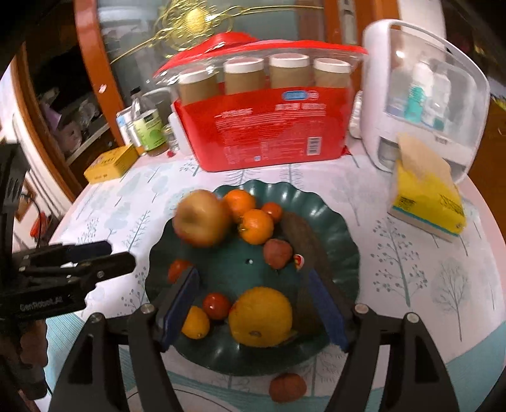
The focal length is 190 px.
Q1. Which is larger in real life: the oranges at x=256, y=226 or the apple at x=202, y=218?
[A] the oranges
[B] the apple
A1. B

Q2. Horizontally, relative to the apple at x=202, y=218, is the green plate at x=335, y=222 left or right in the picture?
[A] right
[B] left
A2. A

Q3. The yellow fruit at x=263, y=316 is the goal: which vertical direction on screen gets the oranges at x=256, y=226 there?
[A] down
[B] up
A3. A

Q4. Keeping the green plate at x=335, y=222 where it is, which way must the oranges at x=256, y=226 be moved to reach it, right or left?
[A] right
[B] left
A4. A

